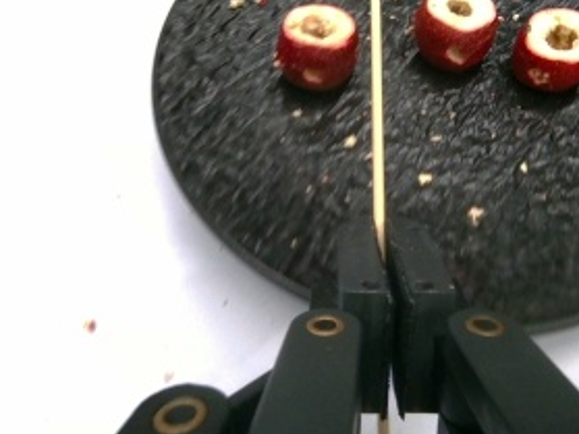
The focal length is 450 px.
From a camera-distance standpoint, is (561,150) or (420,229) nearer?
(420,229)

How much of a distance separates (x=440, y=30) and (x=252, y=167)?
0.08 metres

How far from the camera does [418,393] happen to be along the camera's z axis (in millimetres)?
76

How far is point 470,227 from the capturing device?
14.1cm

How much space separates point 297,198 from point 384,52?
7.6 cm

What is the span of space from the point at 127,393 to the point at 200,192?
6.6cm

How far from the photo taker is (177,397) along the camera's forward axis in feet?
0.20

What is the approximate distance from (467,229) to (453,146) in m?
0.03

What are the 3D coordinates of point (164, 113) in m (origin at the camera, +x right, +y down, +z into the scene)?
(-0.042, -0.035, 0.158)

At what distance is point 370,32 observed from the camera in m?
0.18

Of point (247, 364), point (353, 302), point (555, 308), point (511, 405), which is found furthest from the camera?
point (247, 364)

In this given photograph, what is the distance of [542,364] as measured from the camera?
5.7cm

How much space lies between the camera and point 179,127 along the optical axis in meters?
0.16

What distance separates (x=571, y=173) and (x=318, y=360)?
13.1cm

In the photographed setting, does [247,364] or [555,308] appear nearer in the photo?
[555,308]

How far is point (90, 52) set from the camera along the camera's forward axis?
206 millimetres

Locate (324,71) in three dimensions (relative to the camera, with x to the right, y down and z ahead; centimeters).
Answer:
(1.3, -5.2, 16.1)

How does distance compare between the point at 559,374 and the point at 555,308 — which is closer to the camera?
the point at 559,374

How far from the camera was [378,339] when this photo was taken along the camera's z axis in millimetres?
77

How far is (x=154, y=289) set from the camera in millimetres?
155

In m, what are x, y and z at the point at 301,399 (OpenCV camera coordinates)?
(0.002, 0.023, 0.055)

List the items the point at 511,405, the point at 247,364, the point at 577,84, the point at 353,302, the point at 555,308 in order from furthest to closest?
the point at 577,84 → the point at 247,364 → the point at 555,308 → the point at 353,302 → the point at 511,405

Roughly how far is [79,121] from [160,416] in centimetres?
16.0
